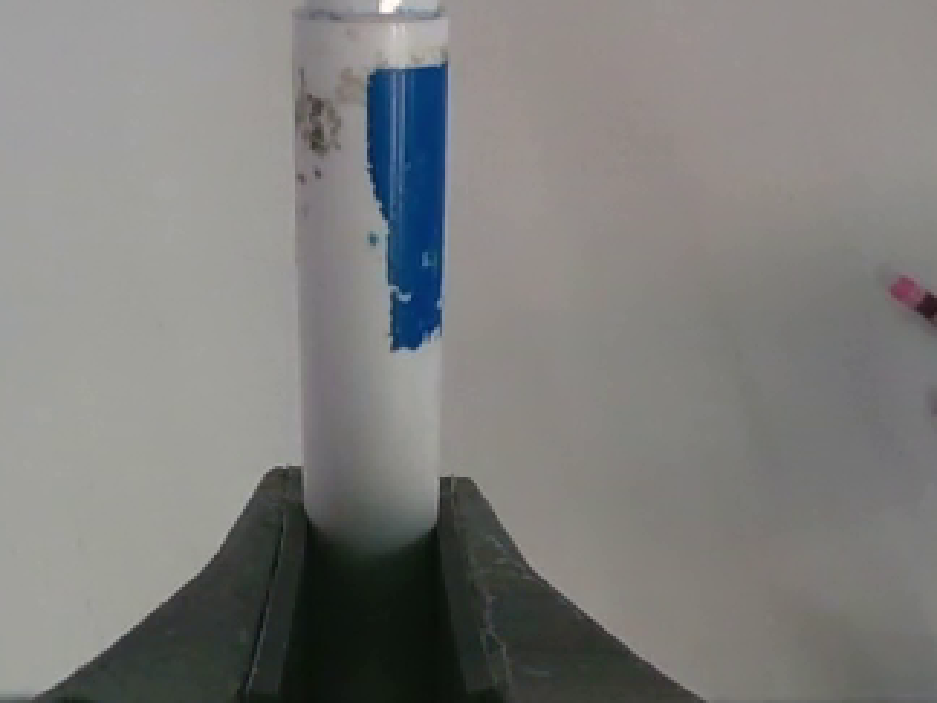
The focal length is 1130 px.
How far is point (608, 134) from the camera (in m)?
0.464
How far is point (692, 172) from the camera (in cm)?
46.5
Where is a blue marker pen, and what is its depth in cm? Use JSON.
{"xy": [365, 24], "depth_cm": 10.1}
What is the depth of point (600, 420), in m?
0.427
